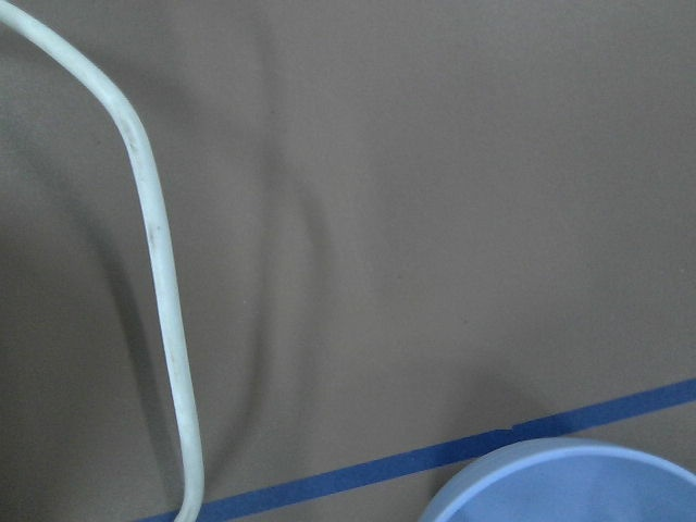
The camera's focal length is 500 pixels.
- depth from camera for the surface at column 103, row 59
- 21.8 cm from the camera.
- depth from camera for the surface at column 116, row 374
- 22.2 cm from the camera.
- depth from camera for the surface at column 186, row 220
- 22.1 cm from the camera.
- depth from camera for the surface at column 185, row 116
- 21.9 cm from the camera.
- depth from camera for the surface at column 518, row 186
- 22.2 cm from the camera.
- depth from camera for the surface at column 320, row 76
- 22.0 cm from the camera.
